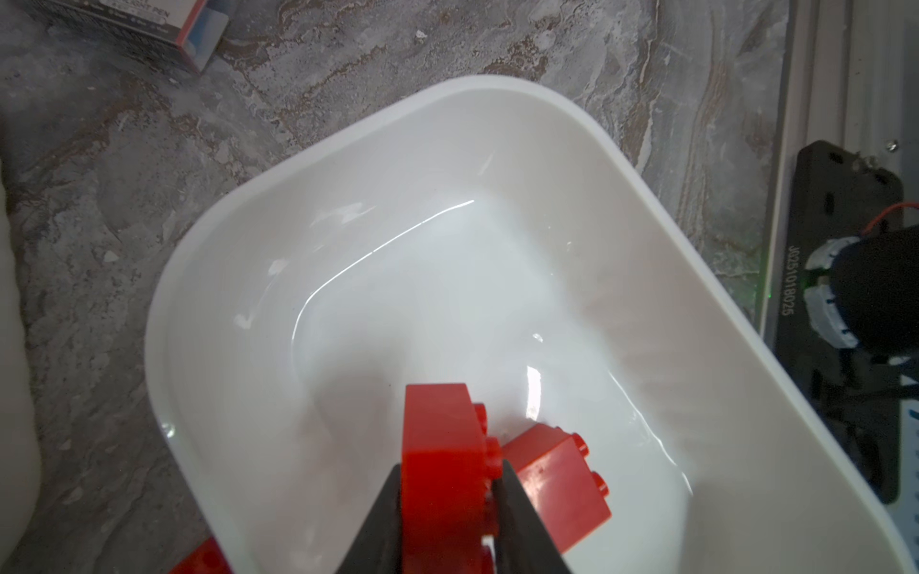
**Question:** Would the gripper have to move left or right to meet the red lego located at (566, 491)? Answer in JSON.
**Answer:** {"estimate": "right"}

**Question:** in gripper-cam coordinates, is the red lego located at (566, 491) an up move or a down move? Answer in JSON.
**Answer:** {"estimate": "down"}

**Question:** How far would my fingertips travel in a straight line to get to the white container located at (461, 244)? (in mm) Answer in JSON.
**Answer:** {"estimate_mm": 107}

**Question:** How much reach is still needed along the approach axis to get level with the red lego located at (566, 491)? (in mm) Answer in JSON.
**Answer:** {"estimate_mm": 17}

